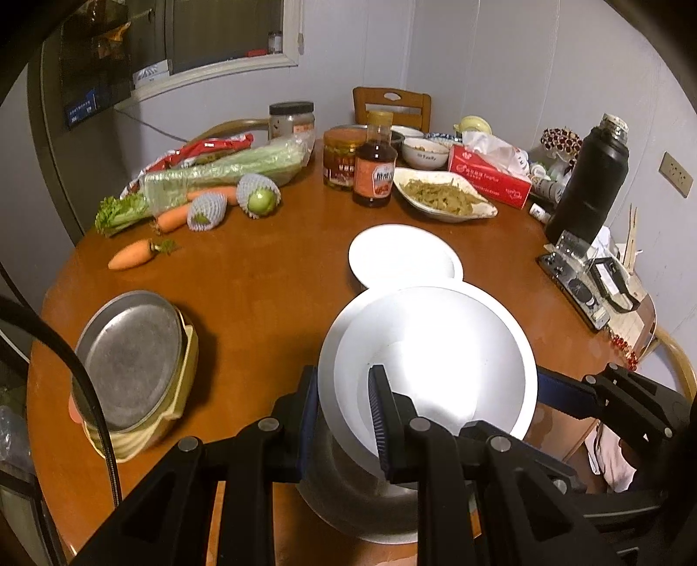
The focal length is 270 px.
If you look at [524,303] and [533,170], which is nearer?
[524,303]

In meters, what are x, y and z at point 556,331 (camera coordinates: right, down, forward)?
(0.269, 0.034, 0.263)

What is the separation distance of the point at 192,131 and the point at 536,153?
1.489m

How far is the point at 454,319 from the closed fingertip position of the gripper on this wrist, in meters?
0.070

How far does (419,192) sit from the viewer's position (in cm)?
41.5

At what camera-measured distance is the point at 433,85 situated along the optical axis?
0.941m

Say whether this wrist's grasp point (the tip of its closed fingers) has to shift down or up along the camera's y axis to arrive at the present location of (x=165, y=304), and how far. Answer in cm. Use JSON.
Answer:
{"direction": "up", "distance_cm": 3.5}

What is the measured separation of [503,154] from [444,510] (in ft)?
1.905

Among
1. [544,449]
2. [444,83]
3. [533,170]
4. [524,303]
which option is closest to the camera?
[544,449]

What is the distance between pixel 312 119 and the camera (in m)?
0.455

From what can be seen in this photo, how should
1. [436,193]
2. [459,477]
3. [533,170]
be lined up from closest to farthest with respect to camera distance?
[459,477], [436,193], [533,170]

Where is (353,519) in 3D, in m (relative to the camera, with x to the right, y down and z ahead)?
(0.004, 0.122, 0.116)

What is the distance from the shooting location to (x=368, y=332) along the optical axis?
14.0 cm

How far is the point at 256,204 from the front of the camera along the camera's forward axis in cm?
33.8

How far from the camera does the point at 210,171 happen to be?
33.7cm

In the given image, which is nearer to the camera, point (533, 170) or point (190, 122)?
point (533, 170)

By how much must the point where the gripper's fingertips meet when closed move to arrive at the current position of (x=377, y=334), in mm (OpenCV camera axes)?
(17, -18, 15)

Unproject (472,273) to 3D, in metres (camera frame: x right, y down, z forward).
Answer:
(0.164, -0.040, 0.317)

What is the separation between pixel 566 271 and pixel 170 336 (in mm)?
537

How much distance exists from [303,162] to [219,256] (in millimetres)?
227

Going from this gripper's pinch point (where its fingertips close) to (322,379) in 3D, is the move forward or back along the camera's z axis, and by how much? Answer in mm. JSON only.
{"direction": "back", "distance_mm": 18}

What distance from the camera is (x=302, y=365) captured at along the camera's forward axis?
226mm

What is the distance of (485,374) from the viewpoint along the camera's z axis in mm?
133

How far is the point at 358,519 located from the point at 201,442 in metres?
0.109

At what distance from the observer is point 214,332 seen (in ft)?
0.789

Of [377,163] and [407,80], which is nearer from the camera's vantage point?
[377,163]

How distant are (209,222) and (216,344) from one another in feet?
0.643
